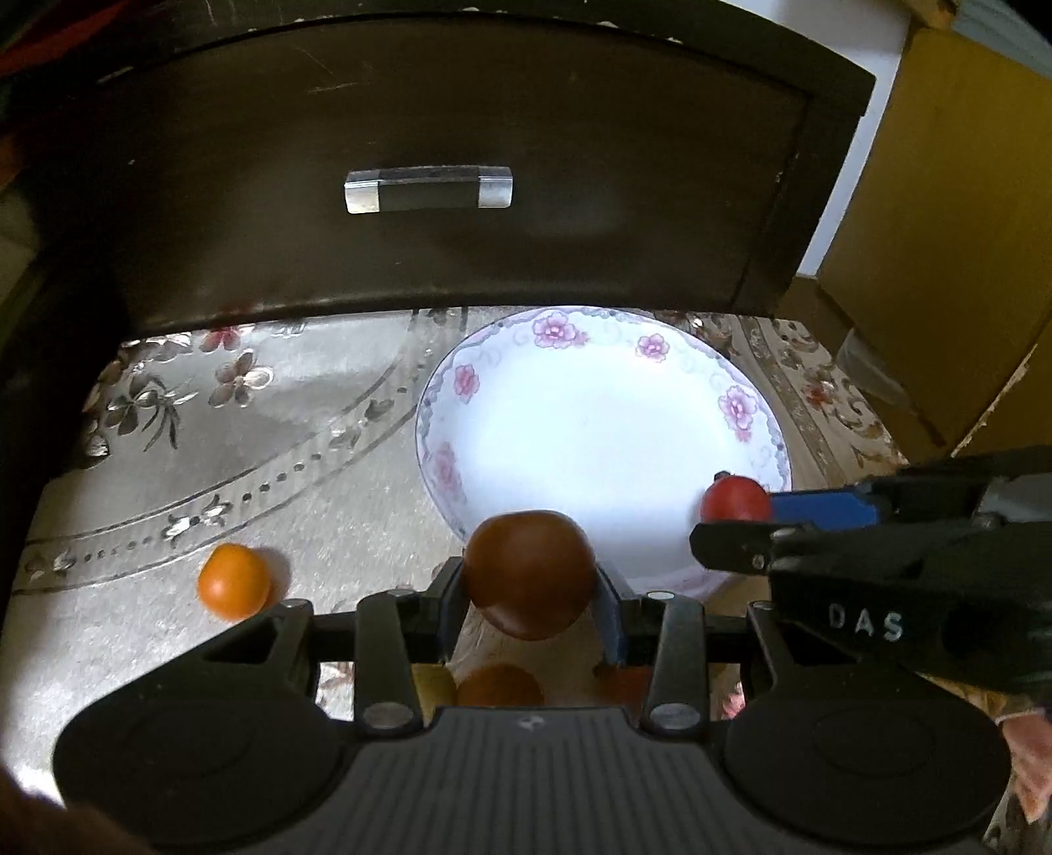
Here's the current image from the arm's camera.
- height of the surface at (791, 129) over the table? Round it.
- about 0.15 m
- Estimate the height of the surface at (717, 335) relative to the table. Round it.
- about 0.00 m
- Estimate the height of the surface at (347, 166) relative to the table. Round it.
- about 0.10 m
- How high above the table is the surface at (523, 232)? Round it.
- about 0.05 m
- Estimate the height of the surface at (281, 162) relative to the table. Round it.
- about 0.11 m
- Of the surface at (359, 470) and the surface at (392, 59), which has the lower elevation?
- the surface at (359, 470)
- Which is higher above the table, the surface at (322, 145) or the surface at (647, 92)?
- the surface at (647, 92)
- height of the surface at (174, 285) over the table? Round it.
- about 0.04 m
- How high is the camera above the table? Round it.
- about 0.20 m
